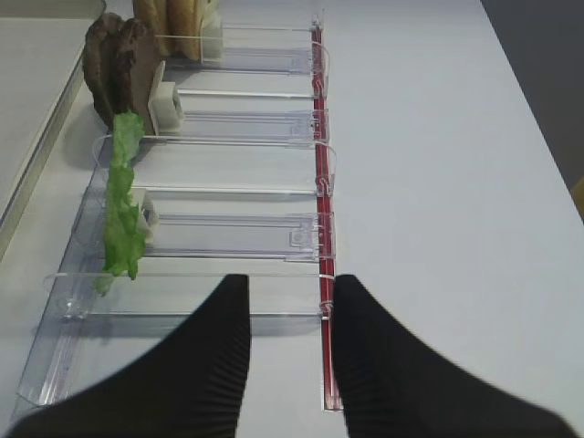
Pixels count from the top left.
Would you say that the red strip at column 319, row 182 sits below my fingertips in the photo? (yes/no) no
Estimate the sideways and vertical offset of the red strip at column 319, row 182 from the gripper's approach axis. 23 mm right; 50 mm down
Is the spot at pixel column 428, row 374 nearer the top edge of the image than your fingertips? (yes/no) no
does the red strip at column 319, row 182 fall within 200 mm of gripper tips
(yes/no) no
